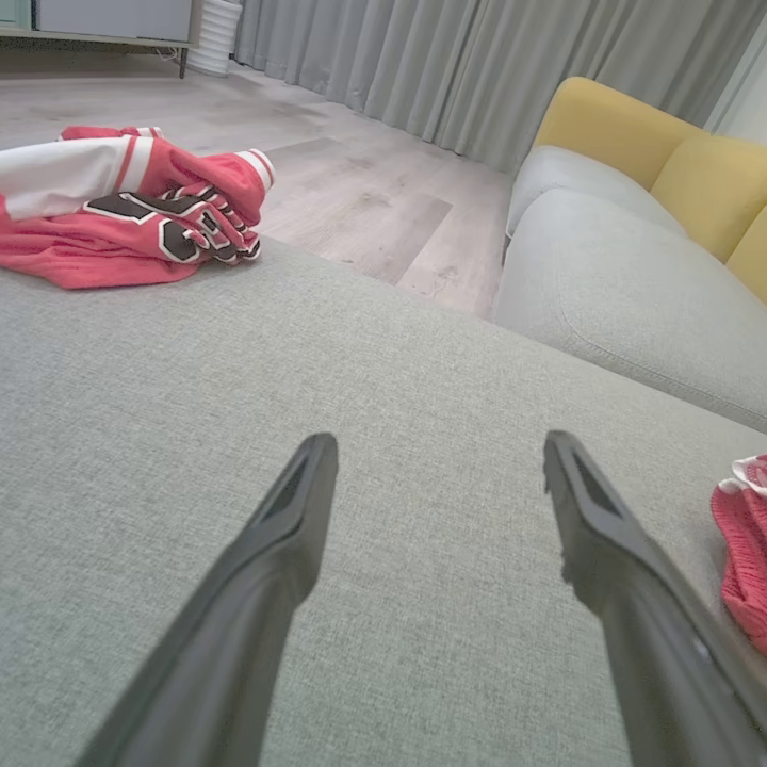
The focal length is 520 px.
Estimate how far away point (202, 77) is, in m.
2.766
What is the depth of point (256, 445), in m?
0.251
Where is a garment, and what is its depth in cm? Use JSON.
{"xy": [103, 211], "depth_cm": 32.6}
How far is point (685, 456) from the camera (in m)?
0.374
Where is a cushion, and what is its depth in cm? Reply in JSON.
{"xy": [620, 294], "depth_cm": 75.8}
